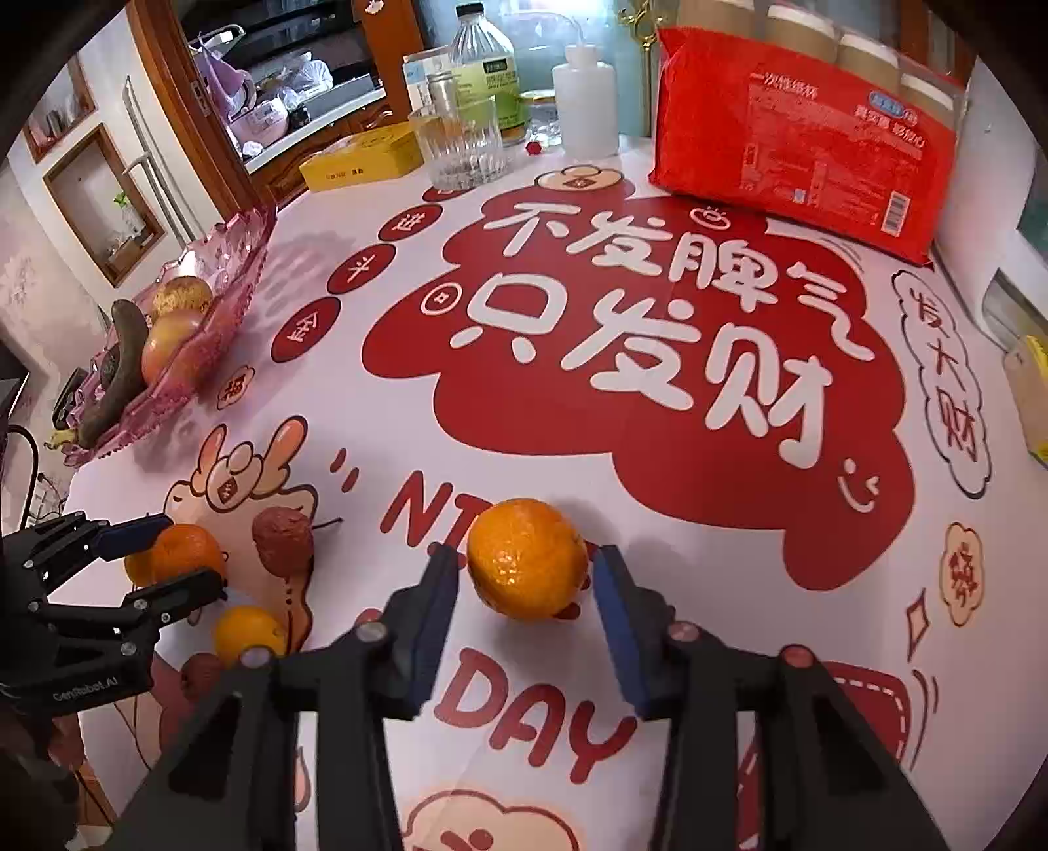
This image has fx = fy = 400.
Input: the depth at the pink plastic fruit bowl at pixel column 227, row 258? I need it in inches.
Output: 10.9 in
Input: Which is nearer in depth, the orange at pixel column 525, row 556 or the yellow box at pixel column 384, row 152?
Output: the orange
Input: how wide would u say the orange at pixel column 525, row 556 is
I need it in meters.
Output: 0.038 m
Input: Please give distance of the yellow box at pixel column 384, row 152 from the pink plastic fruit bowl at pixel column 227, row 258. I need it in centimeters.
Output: 20.8 cm
